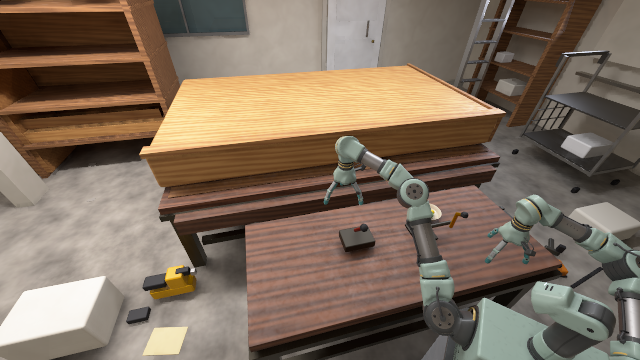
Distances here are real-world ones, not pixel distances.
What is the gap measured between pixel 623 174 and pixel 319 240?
15.047 ft

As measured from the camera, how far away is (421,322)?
1709 millimetres

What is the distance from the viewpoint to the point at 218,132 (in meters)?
2.015

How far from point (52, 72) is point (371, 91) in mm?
4079

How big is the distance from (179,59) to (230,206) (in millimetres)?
3935

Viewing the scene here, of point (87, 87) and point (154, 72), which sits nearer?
point (154, 72)

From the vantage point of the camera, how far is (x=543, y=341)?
0.581m

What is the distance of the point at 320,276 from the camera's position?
134.3 centimetres

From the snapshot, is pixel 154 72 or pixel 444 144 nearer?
pixel 444 144

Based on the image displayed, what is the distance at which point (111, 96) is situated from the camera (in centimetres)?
311.0

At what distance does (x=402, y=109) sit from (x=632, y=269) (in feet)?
6.287

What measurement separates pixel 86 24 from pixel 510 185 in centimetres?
562.9

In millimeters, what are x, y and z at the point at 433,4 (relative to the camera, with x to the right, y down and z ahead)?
(2214, -3423, 4989)

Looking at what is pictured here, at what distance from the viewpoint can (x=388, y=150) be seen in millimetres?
2250

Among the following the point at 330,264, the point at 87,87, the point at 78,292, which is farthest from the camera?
the point at 87,87

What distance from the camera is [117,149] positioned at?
384.7 cm

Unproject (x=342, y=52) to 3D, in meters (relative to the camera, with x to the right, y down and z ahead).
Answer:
(0.442, -2.502, 5.019)

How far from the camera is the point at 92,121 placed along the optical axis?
3.141 m

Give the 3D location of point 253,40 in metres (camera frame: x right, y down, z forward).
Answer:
(-1.200, -2.518, 4.616)

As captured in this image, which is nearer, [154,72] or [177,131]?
[177,131]

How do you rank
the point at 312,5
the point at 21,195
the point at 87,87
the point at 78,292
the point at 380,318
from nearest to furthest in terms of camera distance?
the point at 380,318 < the point at 78,292 < the point at 21,195 < the point at 87,87 < the point at 312,5

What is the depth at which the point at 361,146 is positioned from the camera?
0.896 metres

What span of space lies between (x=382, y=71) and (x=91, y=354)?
12.781ft
